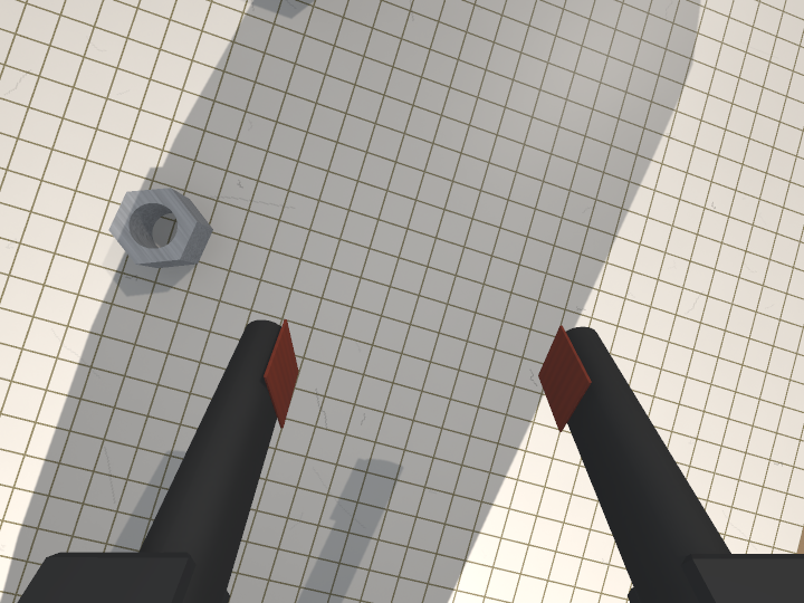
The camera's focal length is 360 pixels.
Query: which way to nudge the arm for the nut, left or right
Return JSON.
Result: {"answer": "left"}
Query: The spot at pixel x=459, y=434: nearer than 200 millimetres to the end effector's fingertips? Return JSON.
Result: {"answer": true}
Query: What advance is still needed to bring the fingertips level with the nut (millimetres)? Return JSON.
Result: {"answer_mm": 75}
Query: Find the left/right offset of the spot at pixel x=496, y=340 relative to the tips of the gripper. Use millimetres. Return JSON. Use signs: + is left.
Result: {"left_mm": -44}
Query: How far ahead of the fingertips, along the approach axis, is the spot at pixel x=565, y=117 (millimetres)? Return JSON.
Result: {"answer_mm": 135}
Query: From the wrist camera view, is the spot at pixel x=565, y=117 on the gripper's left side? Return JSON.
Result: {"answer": false}
